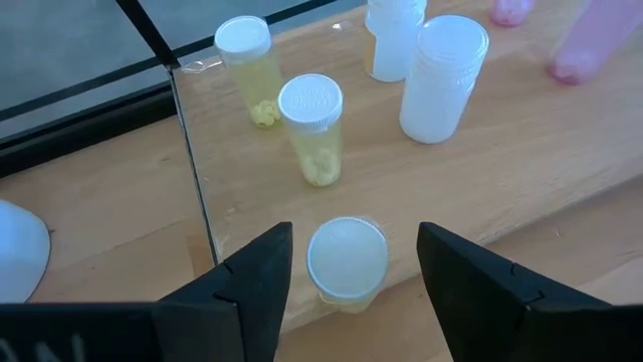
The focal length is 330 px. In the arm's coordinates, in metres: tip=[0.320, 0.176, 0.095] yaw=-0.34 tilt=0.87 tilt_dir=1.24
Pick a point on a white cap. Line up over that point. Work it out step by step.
White cap: at (311, 97)
Spot straight below the gripper: (354, 240)
Gap right in the picture ≈ -0.015 m
Gap up in the picture ≈ 0.060 m
Picture right, in the arm's axes = (cos(yaw), sin(yaw)) = (cos(-0.34), sin(-0.34)) = (0.943, -0.333)
Picture up, in the arm's axes = (-sin(yaw), cos(yaw)) = (0.333, 0.943)
Move = gap right × picture right + gap up × picture up = -0.015 × (0.943, -0.333) + 0.060 × (0.333, 0.943) = (0.006, 0.062) m
New position = tip + move = (0.320, 0.176) + (0.006, 0.062) = (0.326, 0.238) m
Length of the move = √(0.006² + 0.062²) = 0.062 m
Lined up to begin with (within 0.02 m)? 0.062 ≥ 0.02, so no
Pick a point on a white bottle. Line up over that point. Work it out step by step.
White bottle: at (447, 59)
Spot straight below the gripper: (354, 240)
Gap right in the picture ≈ 0.044 m
Gap up in the picture ≈ 0.079 m
Picture right, in the arm's axes = (cos(yaw), sin(yaw)) = (cos(-0.34), sin(-0.34)) = (0.943, -0.333)
Picture up, in the arm's axes = (-sin(yaw), cos(yaw)) = (0.333, 0.943)
Move = gap right × picture right + gap up × picture up = 0.044 × (0.943, -0.333) + 0.079 × (0.333, 0.943) = (0.068, 0.060) m
New position = tip + move = (0.320, 0.176) + (0.068, 0.060) = (0.388, 0.236) m
Length of the move = √(0.068² + 0.060²) = 0.091 m
Lined up to begin with (within 0.02 m)? 0.091 ≥ 0.02, so no
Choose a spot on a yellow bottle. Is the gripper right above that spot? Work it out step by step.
Yellow bottle: at (242, 36)
Spot straight below the gripper: (354, 240)
Gap right in the picture ≈ -0.049 m
Gap up in the picture ≈ 0.103 m
Picture right, in the arm's axes = (cos(yaw), sin(yaw)) = (cos(-0.34), sin(-0.34)) = (0.943, -0.333)
Picture up, in the arm's axes = (-sin(yaw), cos(yaw)) = (0.333, 0.943)
Move = gap right × picture right + gap up × picture up = -0.049 × (0.943, -0.333) + 0.103 × (0.333, 0.943) = (-0.012, 0.113) m
New position = tip + move = (0.320, 0.176) + (-0.012, 0.113) = (0.308, 0.289) m
Length of the move = √((-0.012)² + 0.113²) = 0.114 m
Lined up (within 0.02 m)? 0.114 ≥ 0.02, so no
